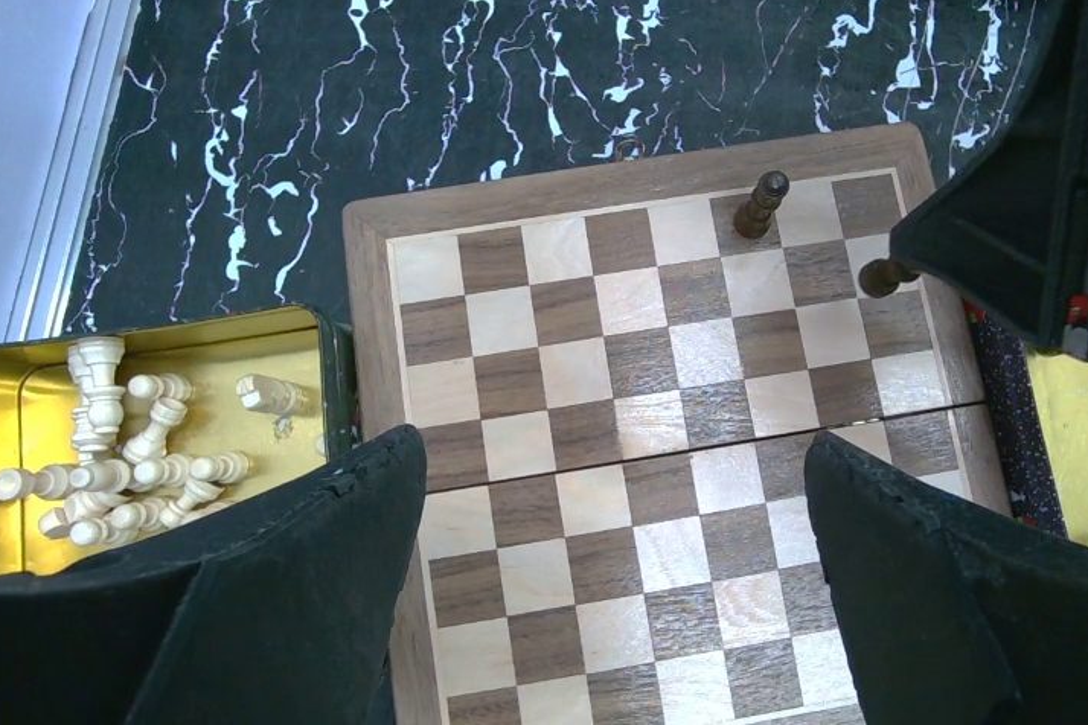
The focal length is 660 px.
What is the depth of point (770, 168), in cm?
32.3
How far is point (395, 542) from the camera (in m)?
0.13
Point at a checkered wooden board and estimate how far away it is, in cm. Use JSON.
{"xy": [624, 335], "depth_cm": 30.9}
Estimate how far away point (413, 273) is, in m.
0.31
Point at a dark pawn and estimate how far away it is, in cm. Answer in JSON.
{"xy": [755, 215], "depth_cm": 29.6}
